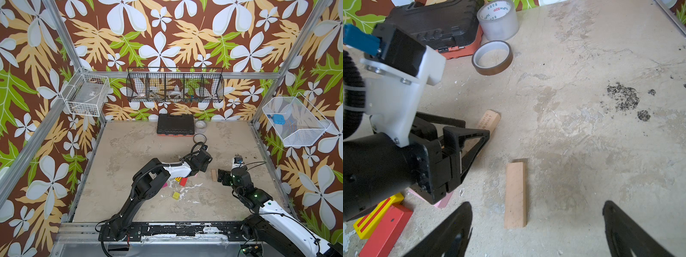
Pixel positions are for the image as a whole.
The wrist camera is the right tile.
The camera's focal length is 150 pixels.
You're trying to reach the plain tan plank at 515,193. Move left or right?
left
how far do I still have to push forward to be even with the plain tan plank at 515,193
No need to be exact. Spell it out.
seventy-four millimetres
